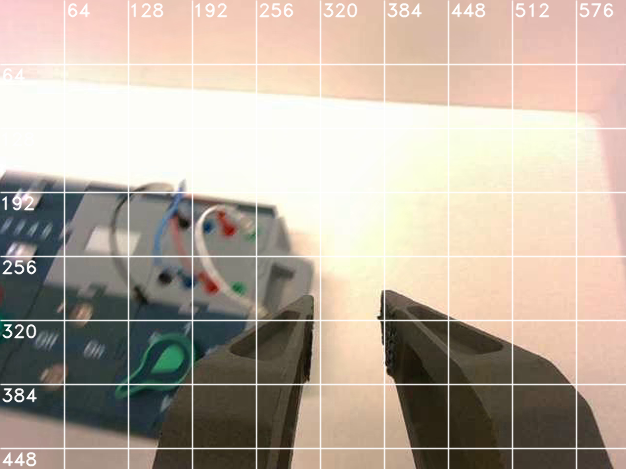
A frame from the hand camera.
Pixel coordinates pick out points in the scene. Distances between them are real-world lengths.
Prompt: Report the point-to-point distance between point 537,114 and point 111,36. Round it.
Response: 55 cm

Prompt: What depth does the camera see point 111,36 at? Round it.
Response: 52 cm

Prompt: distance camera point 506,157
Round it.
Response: 51 cm

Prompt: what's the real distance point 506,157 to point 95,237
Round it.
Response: 47 cm

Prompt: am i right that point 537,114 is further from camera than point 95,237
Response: yep

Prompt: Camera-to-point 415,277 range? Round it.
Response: 46 cm

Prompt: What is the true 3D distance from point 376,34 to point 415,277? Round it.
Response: 28 cm

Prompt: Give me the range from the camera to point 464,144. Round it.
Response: 52 cm

